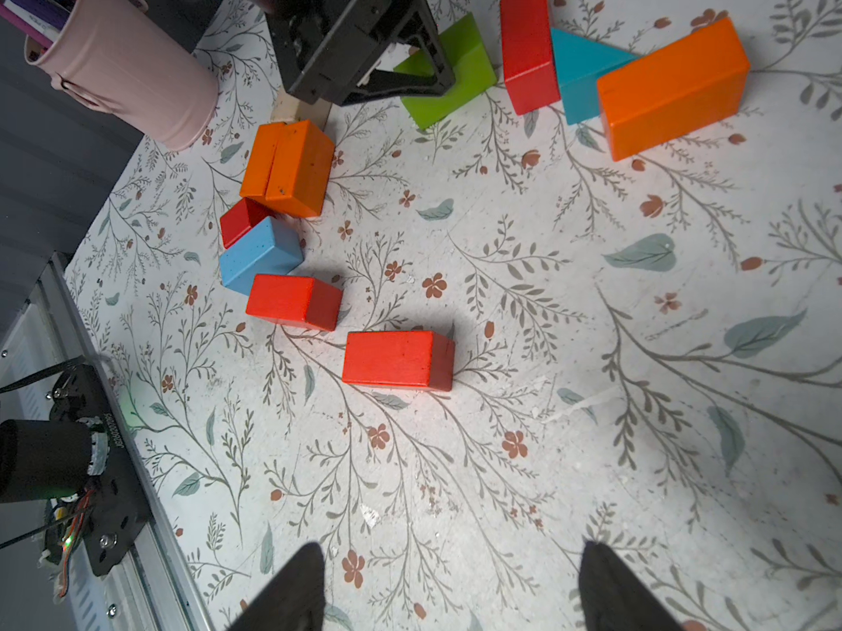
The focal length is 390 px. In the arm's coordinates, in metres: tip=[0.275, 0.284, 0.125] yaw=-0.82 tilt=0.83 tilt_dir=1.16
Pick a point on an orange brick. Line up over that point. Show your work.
Orange brick: pixel (678, 88)
Spot straight below the gripper: (550, 514)
Gap right in the picture ≈ 0.077 m
Gap up in the picture ≈ 0.180 m
Picture right, in the arm's axes = (cos(yaw), sin(yaw)) = (cos(-0.82), sin(-0.82)) = (0.682, -0.731)
Picture up, in the arm's axes = (-sin(yaw), cos(yaw)) = (0.731, 0.682)
Move = gap right × picture right + gap up × picture up = 0.077 × (0.682, -0.731) + 0.180 × (0.731, 0.682) = (0.184, 0.066) m
New position = tip + move = (0.275, 0.284) + (0.184, 0.066) = (0.459, 0.350) m
Distance to move = √(0.184² + 0.066²) = 0.195 m
Lined up already (within 0.02 m)? 0.195 ≥ 0.02, so no
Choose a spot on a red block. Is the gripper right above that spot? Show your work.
Red block: pixel (394, 358)
Spot straight below the gripper: (550, 514)
Gap right in the picture ≈ -0.076 m
Gap up in the picture ≈ 0.075 m
Picture right, in the arm's axes = (cos(yaw), sin(yaw)) = (cos(-0.82), sin(-0.82)) = (0.682, -0.731)
Picture up, in the arm's axes = (-sin(yaw), cos(yaw)) = (0.731, 0.682)
Move = gap right × picture right + gap up × picture up = -0.076 × (0.682, -0.731) + 0.075 × (0.731, 0.682) = (0.003, 0.107) m
New position = tip + move = (0.275, 0.284) + (0.003, 0.107) = (0.278, 0.391) m
Distance to move = √(0.003² + 0.107²) = 0.107 m
Lined up (within 0.02 m)? 0.107 ≥ 0.02, so no
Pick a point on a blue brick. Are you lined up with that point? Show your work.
Blue brick: pixel (266, 251)
Spot straight below the gripper: (550, 514)
Gap right in the picture ≈ -0.190 m
Gap up in the picture ≈ 0.160 m
Picture right, in the arm's axes = (cos(yaw), sin(yaw)) = (cos(-0.82), sin(-0.82)) = (0.682, -0.731)
Picture up, in the arm's axes = (-sin(yaw), cos(yaw)) = (0.731, 0.682)
Move = gap right × picture right + gap up × picture up = -0.190 × (0.682, -0.731) + 0.160 × (0.731, 0.682) = (-0.013, 0.248) m
New position = tip + move = (0.275, 0.284) + (-0.013, 0.248) = (0.262, 0.532) m
Distance to move = √((-0.013)² + 0.248²) = 0.248 m
Lined up (within 0.02 m)? 0.248 ≥ 0.02, so no
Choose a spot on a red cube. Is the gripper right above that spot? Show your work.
Red cube: pixel (247, 214)
Spot straight below the gripper: (550, 514)
Gap right in the picture ≈ -0.212 m
Gap up in the picture ≈ 0.192 m
Picture right, in the arm's axes = (cos(yaw), sin(yaw)) = (cos(-0.82), sin(-0.82)) = (0.682, -0.731)
Picture up, in the arm's axes = (-sin(yaw), cos(yaw)) = (0.731, 0.682)
Move = gap right × picture right + gap up × picture up = -0.212 × (0.682, -0.731) + 0.192 × (0.731, 0.682) = (-0.004, 0.286) m
New position = tip + move = (0.275, 0.284) + (-0.004, 0.286) = (0.271, 0.570) m
Distance to move = √((-0.004)² + 0.286²) = 0.286 m
Lined up (within 0.02 m)? 0.286 ≥ 0.02, so no
